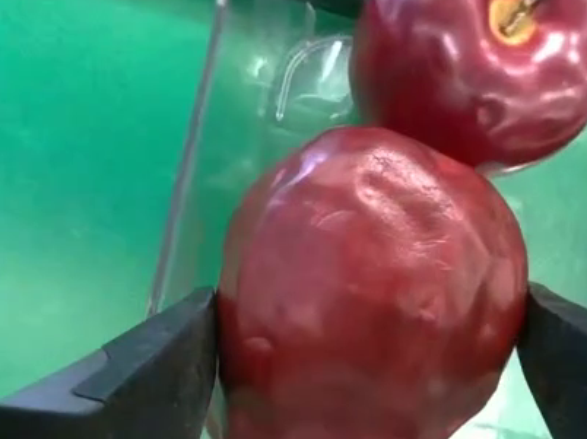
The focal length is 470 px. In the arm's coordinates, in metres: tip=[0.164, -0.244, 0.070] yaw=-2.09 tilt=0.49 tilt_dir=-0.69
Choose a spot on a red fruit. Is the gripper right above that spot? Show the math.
Red fruit: pixel (373, 283)
Where the gripper would land: (378, 305)
Gap right in the image ≈ -0.005 m
Gap up in the image ≈ 0.005 m
Image right, in the arm's axes = (cos(yaw), sin(yaw)) = (cos(-2.09), sin(-2.09)) = (-0.496, -0.868)
Image up, in the arm's axes = (-sin(yaw), cos(yaw)) = (0.868, -0.496)
Move = gap right × image right + gap up × image up = -0.005 × (-0.496, -0.868) + 0.005 × (0.868, -0.496) = (0.007, 0.002) m
Goal = tip + move = (0.164, -0.244) + (0.007, 0.002) = (0.171, -0.242) m
Length of the move = √(0.007² + 0.002²) = 0.007 m
Lined up (within 0.02 m)? 0.007 < 0.02, so yes
